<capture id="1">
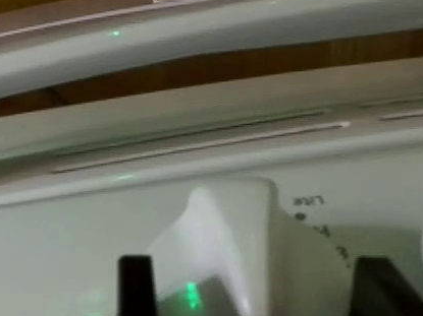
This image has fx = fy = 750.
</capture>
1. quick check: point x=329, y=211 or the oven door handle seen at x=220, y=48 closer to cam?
point x=329, y=211
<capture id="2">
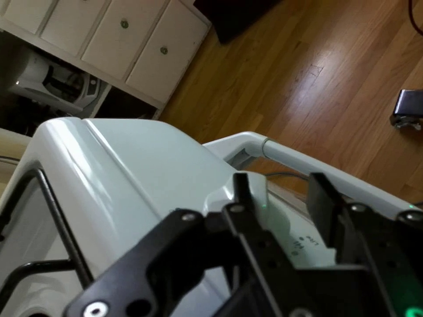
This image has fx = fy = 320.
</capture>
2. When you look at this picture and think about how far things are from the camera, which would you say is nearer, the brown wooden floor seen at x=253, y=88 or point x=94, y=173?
point x=94, y=173
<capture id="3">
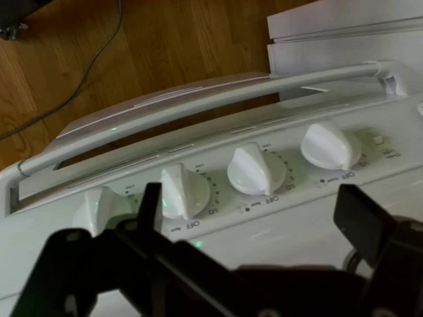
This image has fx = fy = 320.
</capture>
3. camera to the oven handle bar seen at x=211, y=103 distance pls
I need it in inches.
14.2 inches
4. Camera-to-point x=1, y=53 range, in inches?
38.0 inches
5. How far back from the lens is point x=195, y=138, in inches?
15.9 inches
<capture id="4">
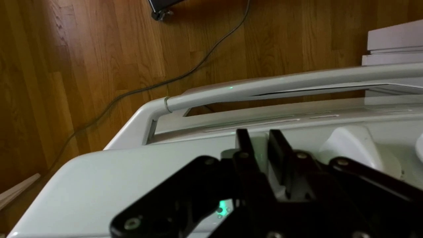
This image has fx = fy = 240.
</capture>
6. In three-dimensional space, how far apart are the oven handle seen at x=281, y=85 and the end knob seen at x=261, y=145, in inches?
4.5 inches
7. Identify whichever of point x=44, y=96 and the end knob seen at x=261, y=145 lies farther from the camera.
point x=44, y=96
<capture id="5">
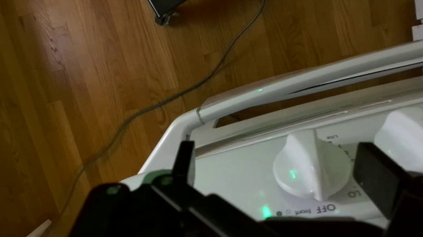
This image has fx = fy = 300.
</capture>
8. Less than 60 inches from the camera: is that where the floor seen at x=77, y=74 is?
yep
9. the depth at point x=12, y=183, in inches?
50.7 inches
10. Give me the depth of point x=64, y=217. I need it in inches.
50.5 inches
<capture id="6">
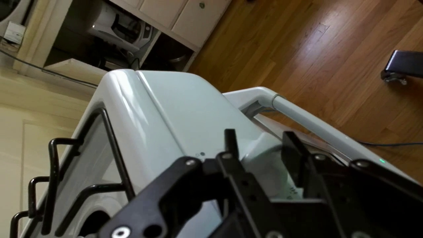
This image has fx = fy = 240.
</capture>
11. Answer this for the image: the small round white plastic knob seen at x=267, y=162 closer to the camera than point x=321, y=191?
nope
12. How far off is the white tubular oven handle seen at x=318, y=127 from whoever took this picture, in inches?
9.8 inches
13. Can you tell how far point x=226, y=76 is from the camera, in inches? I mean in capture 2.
61.1 inches
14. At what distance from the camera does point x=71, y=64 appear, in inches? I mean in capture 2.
55.5 inches
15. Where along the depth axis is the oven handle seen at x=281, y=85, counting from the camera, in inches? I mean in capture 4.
10.1 inches
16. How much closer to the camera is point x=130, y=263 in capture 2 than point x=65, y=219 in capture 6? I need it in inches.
3.1 inches
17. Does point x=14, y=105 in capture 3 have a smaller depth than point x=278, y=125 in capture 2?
yep
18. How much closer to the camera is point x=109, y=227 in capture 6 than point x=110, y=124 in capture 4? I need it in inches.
41.0 inches
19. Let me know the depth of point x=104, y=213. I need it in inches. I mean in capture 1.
8.3 inches
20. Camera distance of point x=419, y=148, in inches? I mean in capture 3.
11.9 inches
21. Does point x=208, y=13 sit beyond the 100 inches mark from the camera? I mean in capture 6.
nope
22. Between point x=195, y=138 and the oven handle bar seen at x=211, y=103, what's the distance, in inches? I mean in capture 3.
2.4 inches
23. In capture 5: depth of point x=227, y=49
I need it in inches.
41.6 inches
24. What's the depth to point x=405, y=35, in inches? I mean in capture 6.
35.3 inches
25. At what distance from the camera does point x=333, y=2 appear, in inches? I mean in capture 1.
10.2 inches
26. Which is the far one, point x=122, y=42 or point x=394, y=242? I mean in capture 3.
point x=122, y=42
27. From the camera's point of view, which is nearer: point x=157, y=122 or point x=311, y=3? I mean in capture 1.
point x=311, y=3
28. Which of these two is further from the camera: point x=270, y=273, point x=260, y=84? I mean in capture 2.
point x=260, y=84
